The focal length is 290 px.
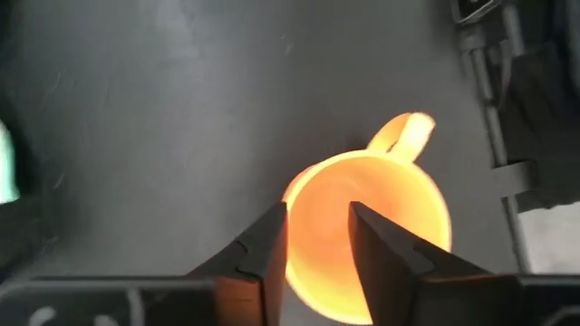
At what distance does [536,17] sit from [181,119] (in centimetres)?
61.2

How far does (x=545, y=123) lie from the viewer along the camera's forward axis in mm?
505

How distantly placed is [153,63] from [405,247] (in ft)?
0.766

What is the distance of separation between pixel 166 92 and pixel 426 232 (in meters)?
0.208

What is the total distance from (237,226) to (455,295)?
0.200 meters

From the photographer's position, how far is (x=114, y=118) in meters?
0.227

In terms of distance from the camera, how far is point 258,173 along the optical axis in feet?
0.772

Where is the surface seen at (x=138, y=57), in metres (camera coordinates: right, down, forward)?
(-0.122, -0.085, 0.229)

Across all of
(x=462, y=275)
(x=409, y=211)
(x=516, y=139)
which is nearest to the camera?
(x=462, y=275)

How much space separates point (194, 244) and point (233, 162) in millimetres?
71

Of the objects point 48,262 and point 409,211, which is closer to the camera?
point 409,211

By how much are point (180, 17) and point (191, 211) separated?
0.155m

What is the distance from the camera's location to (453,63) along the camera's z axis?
0.250 m

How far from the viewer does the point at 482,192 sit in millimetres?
249

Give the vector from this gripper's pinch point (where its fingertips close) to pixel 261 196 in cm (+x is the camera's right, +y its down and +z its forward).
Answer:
(-3.5, 0.5, 12.5)

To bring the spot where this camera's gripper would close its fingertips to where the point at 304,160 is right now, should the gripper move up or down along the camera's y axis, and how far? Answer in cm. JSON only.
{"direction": "up", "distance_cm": 2.3}

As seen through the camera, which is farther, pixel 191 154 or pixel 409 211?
pixel 191 154

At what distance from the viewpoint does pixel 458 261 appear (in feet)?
0.207

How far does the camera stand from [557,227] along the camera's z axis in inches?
28.59

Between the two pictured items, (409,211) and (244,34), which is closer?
(409,211)

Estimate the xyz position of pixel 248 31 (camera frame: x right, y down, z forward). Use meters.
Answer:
(-0.035, -0.109, 0.237)

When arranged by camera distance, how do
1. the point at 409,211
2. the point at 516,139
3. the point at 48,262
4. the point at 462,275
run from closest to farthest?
the point at 462,275 < the point at 409,211 < the point at 48,262 < the point at 516,139

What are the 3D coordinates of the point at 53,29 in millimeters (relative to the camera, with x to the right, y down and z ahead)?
(-185, -105, 224)

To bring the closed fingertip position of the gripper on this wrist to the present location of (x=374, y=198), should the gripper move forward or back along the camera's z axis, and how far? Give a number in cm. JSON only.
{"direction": "forward", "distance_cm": 9.9}

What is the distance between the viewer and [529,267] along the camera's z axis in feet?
0.823

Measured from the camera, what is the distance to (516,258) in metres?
0.250

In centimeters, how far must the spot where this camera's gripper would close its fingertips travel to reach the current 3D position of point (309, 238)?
13.0
